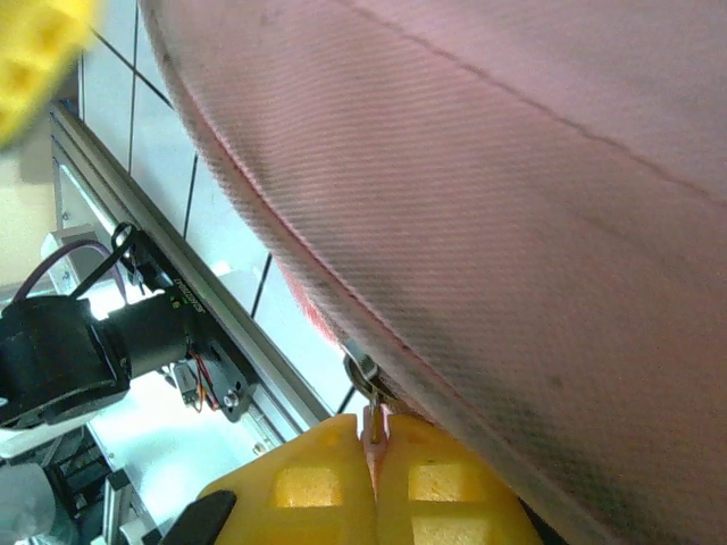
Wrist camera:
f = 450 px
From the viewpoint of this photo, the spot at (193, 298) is 39.0 centimeters away.
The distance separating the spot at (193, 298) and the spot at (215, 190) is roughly 11.0 centimeters.
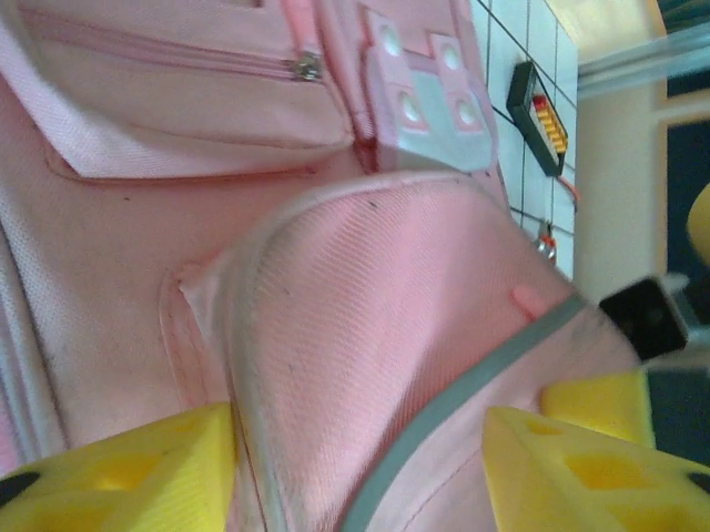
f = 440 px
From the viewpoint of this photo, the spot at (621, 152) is 69.0 centimeters away.
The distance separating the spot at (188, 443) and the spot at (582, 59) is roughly 83.1 centimeters.
